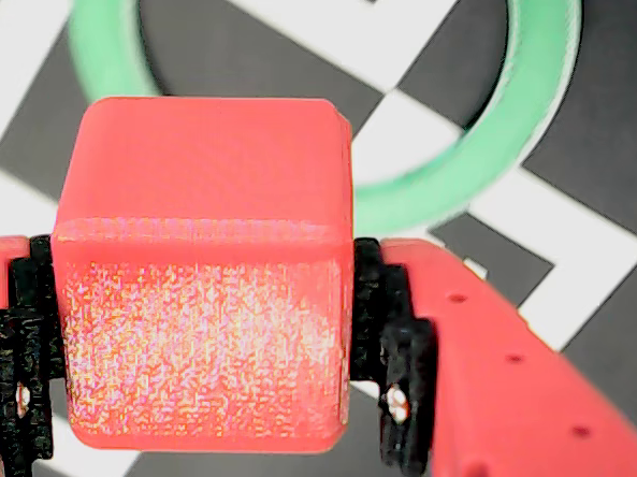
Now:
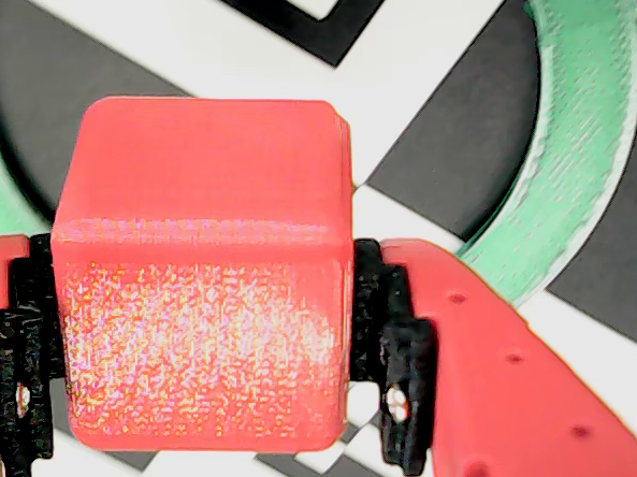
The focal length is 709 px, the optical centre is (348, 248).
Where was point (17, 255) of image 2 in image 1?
on the gripper
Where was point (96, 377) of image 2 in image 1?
moved
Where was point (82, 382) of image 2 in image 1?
moved
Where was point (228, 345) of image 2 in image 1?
moved
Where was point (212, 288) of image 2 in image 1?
moved
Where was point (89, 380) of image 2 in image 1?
moved
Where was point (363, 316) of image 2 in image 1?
moved
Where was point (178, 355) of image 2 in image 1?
moved
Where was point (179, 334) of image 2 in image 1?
moved
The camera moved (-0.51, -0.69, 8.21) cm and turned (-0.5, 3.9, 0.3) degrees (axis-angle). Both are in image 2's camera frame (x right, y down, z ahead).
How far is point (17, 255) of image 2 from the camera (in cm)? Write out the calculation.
In image 1: it moves with the camera, so can't triangulate
Estimated depth ≈ 11.4 cm
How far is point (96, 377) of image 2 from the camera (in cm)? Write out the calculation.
In image 1: it moved, so can't triangulate
Estimated depth ≈ 10.6 cm
